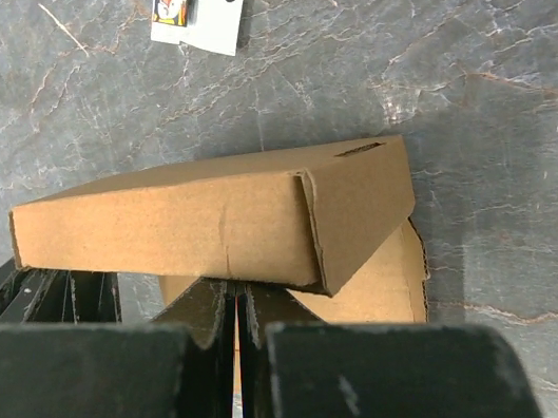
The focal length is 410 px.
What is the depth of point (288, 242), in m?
0.092
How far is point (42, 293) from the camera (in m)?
0.169
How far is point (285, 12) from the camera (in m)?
0.180
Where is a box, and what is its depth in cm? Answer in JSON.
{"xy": [296, 217], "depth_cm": 9.1}
